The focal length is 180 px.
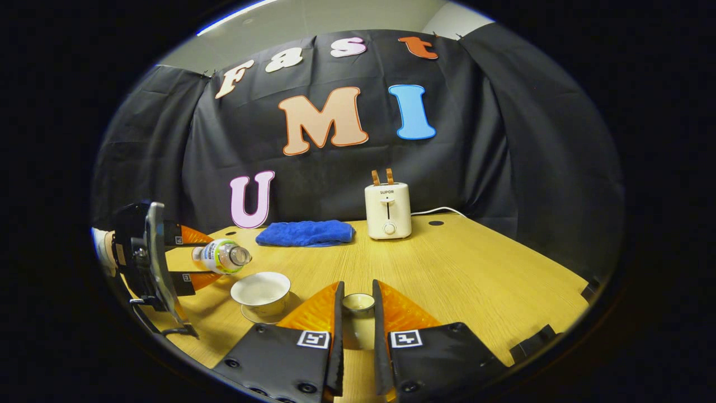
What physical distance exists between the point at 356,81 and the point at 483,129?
64.7 centimetres

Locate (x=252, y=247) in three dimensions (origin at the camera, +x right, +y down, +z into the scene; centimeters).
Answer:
(-36.1, 15.5, 51.3)

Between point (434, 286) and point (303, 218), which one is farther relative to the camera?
point (303, 218)

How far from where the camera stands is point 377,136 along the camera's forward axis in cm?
72.1

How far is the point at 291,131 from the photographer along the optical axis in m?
0.73

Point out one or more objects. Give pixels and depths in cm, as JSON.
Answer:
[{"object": "teacup lid", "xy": [358, 303], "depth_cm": 11.1}, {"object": "toaster", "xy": [388, 211], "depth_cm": 49.8}, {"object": "wooden table", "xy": [475, 268], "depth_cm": 27.0}]

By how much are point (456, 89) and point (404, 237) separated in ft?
2.66

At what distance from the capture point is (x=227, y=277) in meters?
0.29

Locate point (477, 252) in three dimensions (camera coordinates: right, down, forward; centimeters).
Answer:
(27.3, 11.9, 33.7)

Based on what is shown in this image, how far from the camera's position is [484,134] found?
0.59 metres

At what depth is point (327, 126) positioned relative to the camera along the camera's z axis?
28.39 inches

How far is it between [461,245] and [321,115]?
79.4 centimetres

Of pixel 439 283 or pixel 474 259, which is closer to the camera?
pixel 439 283

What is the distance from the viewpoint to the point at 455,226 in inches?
22.19

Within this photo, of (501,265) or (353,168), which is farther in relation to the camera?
(353,168)

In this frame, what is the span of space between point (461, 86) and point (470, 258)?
0.86 meters

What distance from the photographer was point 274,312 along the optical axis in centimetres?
17.1

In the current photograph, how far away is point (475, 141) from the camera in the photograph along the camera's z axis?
0.63 meters
